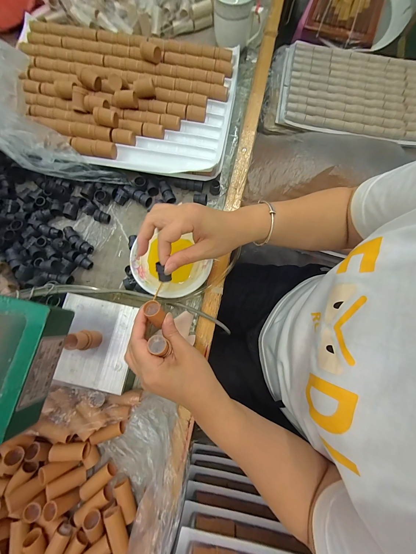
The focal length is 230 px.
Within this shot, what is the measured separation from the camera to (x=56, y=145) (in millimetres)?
367

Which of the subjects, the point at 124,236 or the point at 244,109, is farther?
the point at 244,109

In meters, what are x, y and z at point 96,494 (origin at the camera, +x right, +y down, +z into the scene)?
(-0.155, 0.303, 0.314)

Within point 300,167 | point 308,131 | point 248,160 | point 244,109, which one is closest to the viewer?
point 248,160

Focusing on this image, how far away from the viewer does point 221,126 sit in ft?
1.400

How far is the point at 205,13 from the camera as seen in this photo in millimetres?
500

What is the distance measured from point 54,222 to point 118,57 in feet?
1.154

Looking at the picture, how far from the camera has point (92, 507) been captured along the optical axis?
30.4 cm

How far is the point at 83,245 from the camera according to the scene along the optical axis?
0.392m

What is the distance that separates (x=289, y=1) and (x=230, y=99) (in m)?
1.324

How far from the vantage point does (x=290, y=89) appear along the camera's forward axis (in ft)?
2.264

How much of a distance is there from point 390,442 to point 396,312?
94 mm

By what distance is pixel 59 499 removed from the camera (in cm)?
30.0

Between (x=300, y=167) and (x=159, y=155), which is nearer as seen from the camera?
(x=159, y=155)

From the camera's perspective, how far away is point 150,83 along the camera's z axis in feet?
1.303

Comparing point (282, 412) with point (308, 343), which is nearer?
point (308, 343)

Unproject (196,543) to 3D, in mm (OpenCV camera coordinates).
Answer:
(-14, 341, 289)

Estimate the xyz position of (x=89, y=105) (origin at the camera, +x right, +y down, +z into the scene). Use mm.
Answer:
(-204, -297, 390)

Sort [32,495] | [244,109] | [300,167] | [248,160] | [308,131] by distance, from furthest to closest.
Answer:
[308,131] → [300,167] → [244,109] → [248,160] → [32,495]

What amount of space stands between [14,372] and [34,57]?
1.937ft

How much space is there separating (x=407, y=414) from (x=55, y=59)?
2.388ft

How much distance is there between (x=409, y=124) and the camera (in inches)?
26.54

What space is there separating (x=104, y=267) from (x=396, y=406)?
41.7 cm
